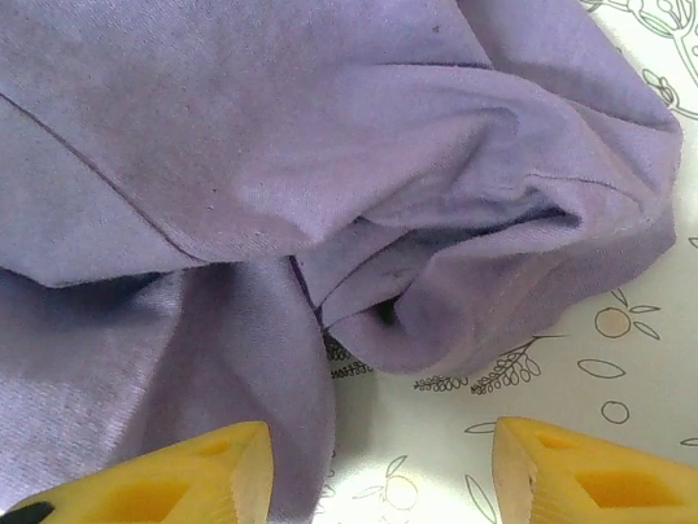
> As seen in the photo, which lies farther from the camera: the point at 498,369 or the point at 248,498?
The point at 498,369 is more distant.
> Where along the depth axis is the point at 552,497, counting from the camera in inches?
I'd say 2.5 in.
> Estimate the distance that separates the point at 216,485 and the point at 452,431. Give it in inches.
3.3 in or so.
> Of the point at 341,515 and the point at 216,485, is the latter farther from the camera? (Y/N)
N
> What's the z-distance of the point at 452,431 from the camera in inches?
I'd say 5.4 in.
